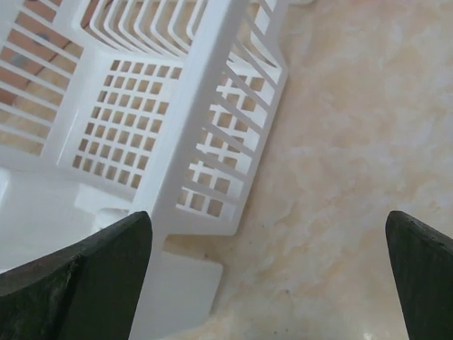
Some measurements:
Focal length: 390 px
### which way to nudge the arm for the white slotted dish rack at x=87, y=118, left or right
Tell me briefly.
Going by the photo, left.

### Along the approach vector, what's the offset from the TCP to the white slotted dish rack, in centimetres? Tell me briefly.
Estimated 25.3 centimetres.

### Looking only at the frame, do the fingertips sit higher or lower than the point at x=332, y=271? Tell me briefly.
In the frame, the fingertips appear higher than the point at x=332, y=271.

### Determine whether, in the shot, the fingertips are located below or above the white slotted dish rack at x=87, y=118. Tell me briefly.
In the shot, the fingertips are below the white slotted dish rack at x=87, y=118.

